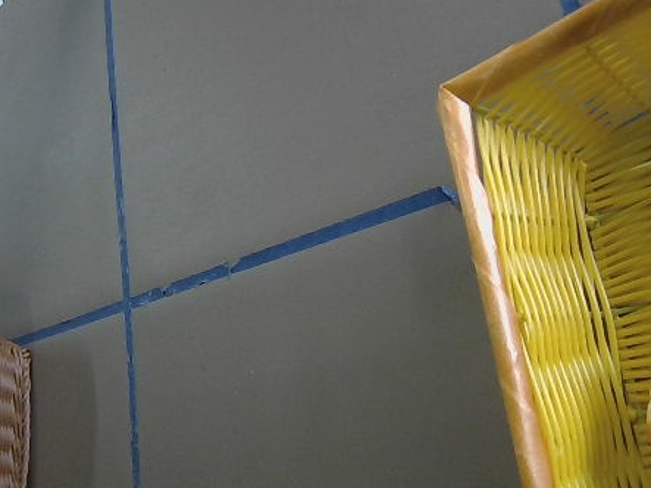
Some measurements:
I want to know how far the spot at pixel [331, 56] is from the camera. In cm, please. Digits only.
46

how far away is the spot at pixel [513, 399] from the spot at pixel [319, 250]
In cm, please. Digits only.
20

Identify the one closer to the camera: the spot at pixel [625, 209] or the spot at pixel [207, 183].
spot at pixel [625, 209]

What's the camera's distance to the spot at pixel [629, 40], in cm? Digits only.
29

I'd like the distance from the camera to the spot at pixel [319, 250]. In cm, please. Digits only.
45

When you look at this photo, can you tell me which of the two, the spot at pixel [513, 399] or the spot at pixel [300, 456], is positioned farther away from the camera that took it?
spot at pixel [300, 456]

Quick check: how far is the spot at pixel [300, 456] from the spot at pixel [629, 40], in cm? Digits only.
30

